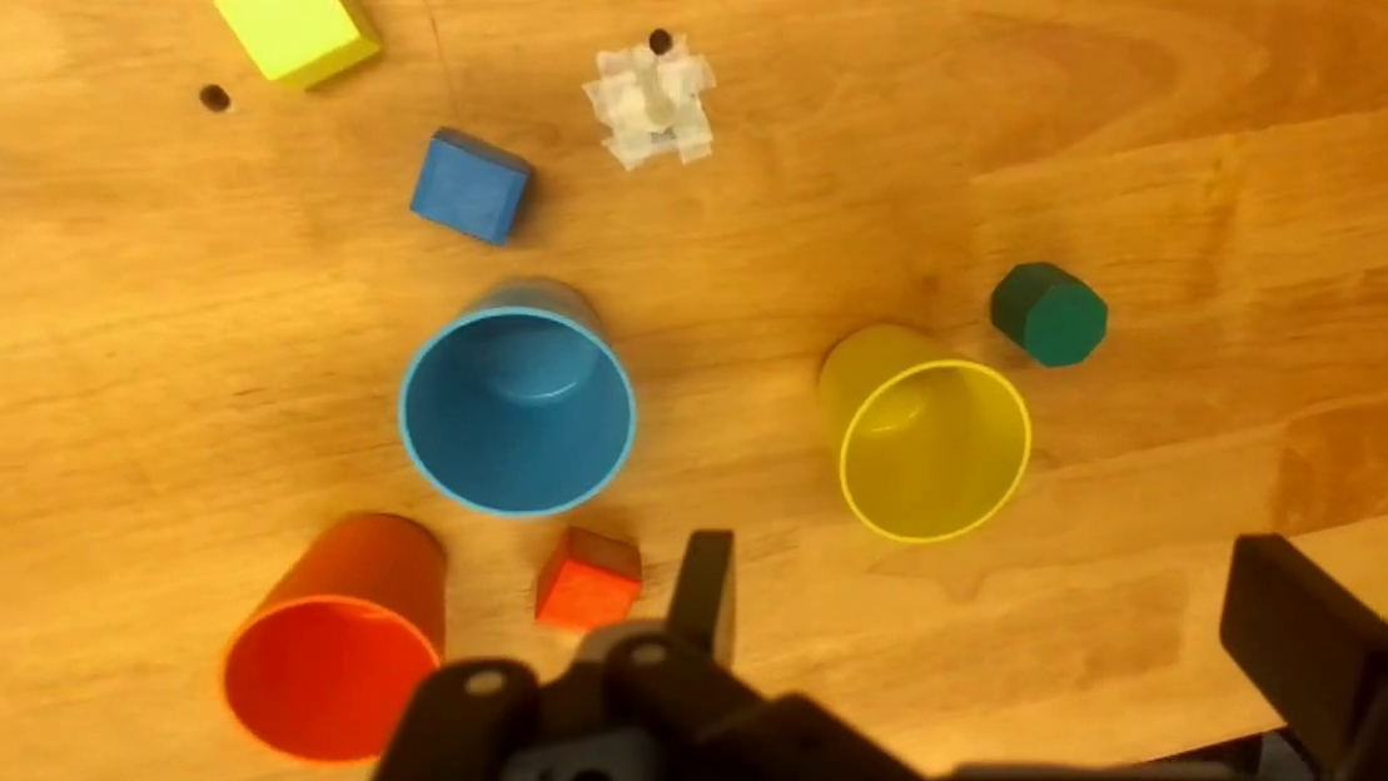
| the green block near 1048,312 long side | 5.2 centimeters |
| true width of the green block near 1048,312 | 3.7 centimeters |
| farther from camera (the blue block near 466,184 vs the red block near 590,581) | The red block |
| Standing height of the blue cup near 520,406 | 8.5 centimeters |
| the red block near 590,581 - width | 4.4 centimeters |
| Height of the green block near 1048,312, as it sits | 4.0 centimeters |
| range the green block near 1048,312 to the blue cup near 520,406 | 23.0 centimeters |
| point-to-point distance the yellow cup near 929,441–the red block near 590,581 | 16.6 centimeters |
